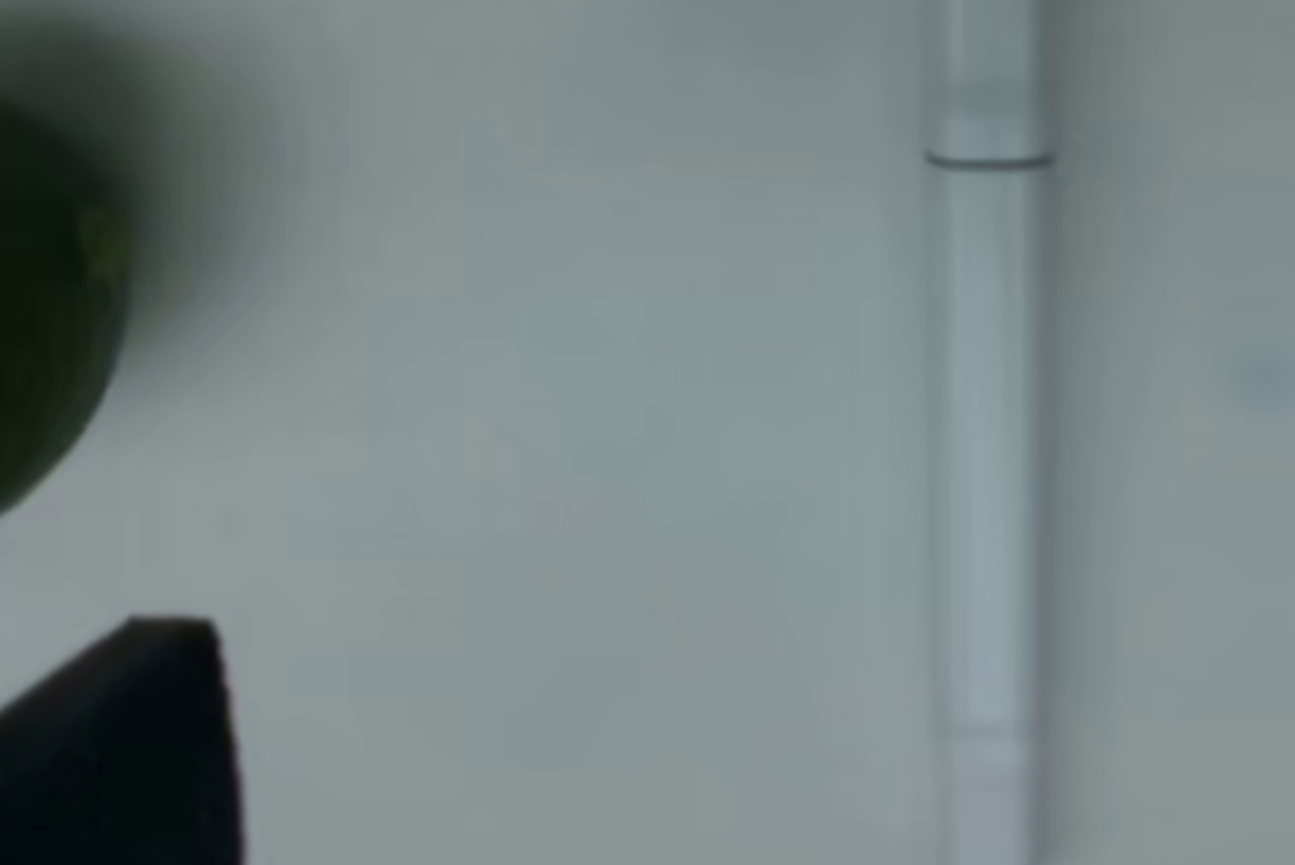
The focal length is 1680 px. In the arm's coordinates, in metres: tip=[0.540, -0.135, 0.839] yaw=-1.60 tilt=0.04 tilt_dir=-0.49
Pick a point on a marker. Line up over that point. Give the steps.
Marker: at (991, 365)
Where the gripper would land: (838, 212)
Offset right in the image ≈ 0.018 m
Offset up in the image ≈ -0.016 m
Image right, in the arm's axes = (cos(yaw), sin(yaw)) = (cos(-1.60), sin(-1.60)) = (-0.029, -1.000)
Image up, in the arm's axes = (-sin(yaw), cos(yaw)) = (1.000, -0.029)
Move = offset right × image right + offset up × image up = 0.018 × (-0.029, -1.000) + (-0.016) × (1.000, -0.029) = (-0.017, -0.018) m
New position = tip + move = (0.540, -0.135) + (-0.017, -0.018) = (0.523, -0.153) m
Distance to move = √((-0.017)² + (-0.018)²) = 0.025 m
Lined up before the move (within 0.02 m)? 0.025 ≥ 0.02, so no
